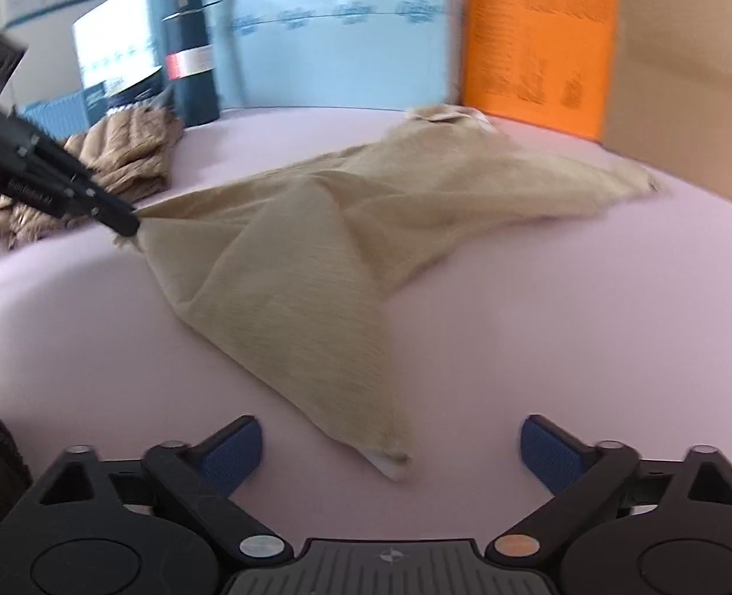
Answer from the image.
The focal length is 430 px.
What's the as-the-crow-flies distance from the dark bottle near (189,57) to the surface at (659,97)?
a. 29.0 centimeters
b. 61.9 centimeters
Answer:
b
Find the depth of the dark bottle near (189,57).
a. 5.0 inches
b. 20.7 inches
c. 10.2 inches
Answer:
b
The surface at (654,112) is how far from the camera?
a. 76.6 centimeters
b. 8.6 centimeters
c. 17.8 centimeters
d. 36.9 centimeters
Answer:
d
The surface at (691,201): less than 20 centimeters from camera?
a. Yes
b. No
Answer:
b
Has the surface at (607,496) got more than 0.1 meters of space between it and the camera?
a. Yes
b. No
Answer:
b
